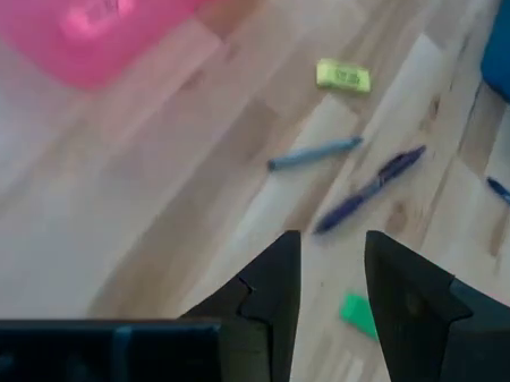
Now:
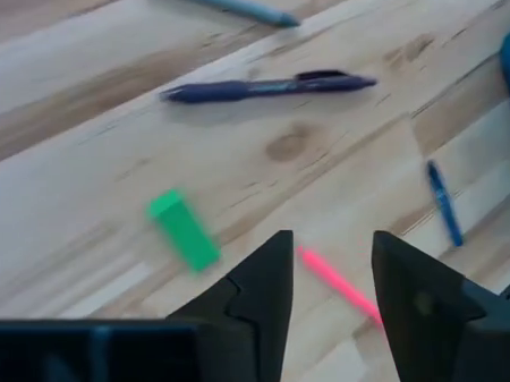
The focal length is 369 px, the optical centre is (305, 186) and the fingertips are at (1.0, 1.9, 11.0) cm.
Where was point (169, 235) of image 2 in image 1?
[362, 328]
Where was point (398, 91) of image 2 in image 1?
[439, 144]
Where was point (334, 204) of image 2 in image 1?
[446, 245]
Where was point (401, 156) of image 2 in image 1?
[468, 186]
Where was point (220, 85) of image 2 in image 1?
[339, 206]
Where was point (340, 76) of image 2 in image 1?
[402, 157]
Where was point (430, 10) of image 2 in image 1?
[427, 81]
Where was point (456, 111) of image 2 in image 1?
[482, 133]
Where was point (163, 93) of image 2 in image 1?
[313, 231]
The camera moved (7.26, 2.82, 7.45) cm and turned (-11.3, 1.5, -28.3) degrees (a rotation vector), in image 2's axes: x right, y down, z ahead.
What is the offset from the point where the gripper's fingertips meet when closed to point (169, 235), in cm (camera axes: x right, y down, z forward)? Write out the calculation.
In image 1: (362, 328)
Lens distortion: small
Without the rotation = (362, 328) rotated by (11.3, -1.5, 28.3) degrees = (297, 259)
Shift in x = 297 − 169 = 128 px
Pixels from centre = 297 − 305 = -8 px
Depth = (focal length × move right − pixels from centre × move ahead) ÷ shift = (369 × 7.26 − (-8) × 7.45) ÷ 128 = (2678.94 − (-59.6)) ÷ 128 = 2738.54 ÷ 128 = 21.4 cm
Right of the camera = (x − centre x) × depth ÷ focal length = (169 − 305) × 21.4 ÷ 369 = -7.9 cm
Down from the camera = (y − centre y) × depth ÷ focal length = (235 − 186) × 21.4 ÷ 369 = 2.8 cm
Offset = (right, down, depth) − fingertips = (-7.9, 2.8, 21.4) − (1.0, 1.9, 11.0) = (-8.9, 0.9, 10.4) cm
Between the fingers? no
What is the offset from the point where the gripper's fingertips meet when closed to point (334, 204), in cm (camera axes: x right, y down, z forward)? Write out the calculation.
In image 1: (446, 245)
Lens distortion: small
Without the rotation = (446, 245) rotated by (11.3, -1.5, 28.3) degrees = (406, 230)
Shift in x = 406 − 334 = 72 px
Pixels from centre = 406 − 305 = 101 px
Depth = (focal length × move right − pixels from centre × move ahead) ÷ shift = (369 × 7.26 − 101 × 7.45) ÷ 72 = (2678.94 − 752.45) ÷ 72 = 1926.49 ÷ 72 = 26.8 cm
Right of the camera = (x − centre x) × depth ÷ focal length = (334 − 305) × 26.8 ÷ 369 = 2.1 cm
Down from the camera = (y − centre y) × depth ÷ focal length = (204 − 186) × 26.8 ÷ 369 = 1.3 cm
Offset = (right, down, depth) − fingertips = (2.1, 1.3, 26.8) − (1.0, 1.9, 11.0) = (1.1, -0.6, 15.8) cm
Between the fingers? no
